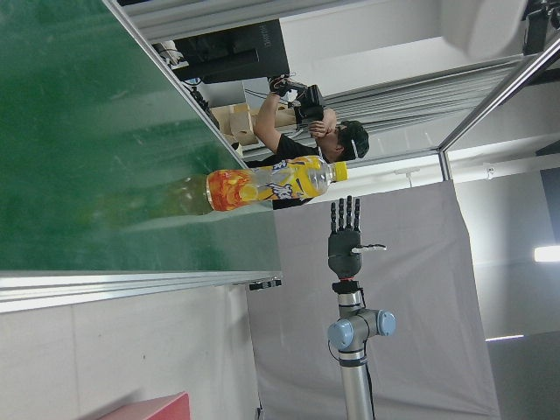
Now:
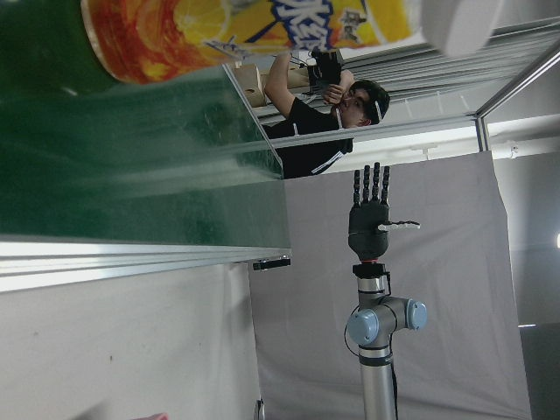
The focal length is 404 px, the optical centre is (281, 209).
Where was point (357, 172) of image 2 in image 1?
[333, 204]
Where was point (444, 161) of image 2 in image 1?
[412, 190]
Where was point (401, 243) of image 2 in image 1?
[377, 263]
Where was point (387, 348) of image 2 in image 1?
[361, 351]
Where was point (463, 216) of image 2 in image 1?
[431, 237]
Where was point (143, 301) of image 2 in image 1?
[163, 315]
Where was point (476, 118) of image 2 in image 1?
[438, 152]
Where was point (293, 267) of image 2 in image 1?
[284, 287]
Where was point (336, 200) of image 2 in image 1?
[320, 227]
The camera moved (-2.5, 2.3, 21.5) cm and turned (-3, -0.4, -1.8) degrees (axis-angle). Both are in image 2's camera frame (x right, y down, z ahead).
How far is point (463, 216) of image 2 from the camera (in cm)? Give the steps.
Match in image 1: (431, 237)
Lens distortion: small
Corrected for the turn = (431, 237) rotated by (3, 0.4, 1.8) degrees = (433, 221)
Shift in x = 433 - 463 = -30 px
Pixels from centre = 433 - 281 = 152 px
Depth = (focal length × move right - pixels from centre × move ahead) / shift = (404 × (-2.5) - 152 × 21.5) / (-30) = (-1010 - 3268) / (-30) = -4278 / (-30) = 142.6 cm
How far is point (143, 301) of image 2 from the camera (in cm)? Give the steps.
Match in image 1: (163, 315)
Lens distortion: small
Corrected for the turn = (163, 315) rotated by (3, 0.4, 1.8) degrees = (165, 289)
Shift in x = 165 - 143 = 22 px
Pixels from centre = 165 - 281 = -116 px
Depth = (focal length × move right - pixels from centre × move ahead) / shift = (404 × (-2.5) - (-116) × 21.5) / 22 = (-1010 - (-2494)) / 22 = 1484 / 22 = 67.5 cm
